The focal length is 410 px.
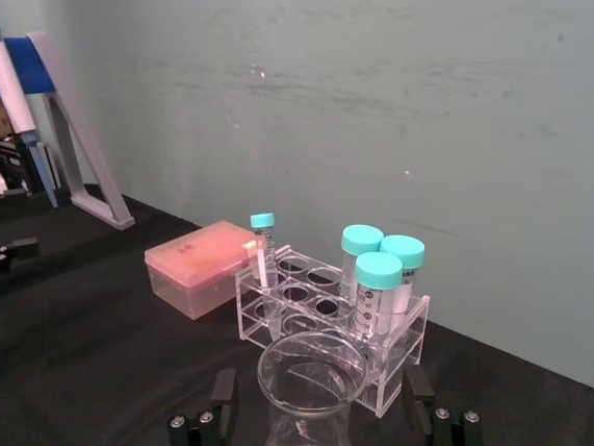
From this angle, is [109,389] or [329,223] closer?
[109,389]

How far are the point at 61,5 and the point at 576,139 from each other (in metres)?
1.372

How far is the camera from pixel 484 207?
640 millimetres

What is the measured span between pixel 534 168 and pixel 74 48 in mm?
1305

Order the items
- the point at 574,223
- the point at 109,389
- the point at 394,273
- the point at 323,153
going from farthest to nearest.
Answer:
the point at 323,153 > the point at 574,223 > the point at 109,389 > the point at 394,273

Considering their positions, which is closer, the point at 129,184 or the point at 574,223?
the point at 574,223

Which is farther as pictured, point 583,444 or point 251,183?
point 251,183

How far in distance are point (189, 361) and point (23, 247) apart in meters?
0.183

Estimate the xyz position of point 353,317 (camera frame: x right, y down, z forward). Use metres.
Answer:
(0.044, 0.074, 0.321)

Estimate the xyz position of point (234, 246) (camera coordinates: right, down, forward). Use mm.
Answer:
(-72, 27, 472)

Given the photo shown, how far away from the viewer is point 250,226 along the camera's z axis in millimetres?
1014

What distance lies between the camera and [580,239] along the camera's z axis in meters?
0.571

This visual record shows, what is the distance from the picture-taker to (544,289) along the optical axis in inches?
24.54

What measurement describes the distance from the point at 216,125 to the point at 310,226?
1.083 feet

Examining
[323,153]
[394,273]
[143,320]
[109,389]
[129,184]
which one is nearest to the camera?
[394,273]

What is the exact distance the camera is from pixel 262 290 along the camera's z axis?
0.378 metres

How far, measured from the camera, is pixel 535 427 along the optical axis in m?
0.317

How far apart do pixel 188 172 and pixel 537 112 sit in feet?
2.689

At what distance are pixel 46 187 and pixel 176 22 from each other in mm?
565

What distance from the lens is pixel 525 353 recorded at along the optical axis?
67.5 cm

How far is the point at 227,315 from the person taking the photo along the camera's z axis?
0.439 metres

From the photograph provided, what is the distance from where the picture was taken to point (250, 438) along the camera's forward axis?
1.030ft

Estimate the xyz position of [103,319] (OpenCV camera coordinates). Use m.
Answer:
(-0.210, 0.104, 0.436)
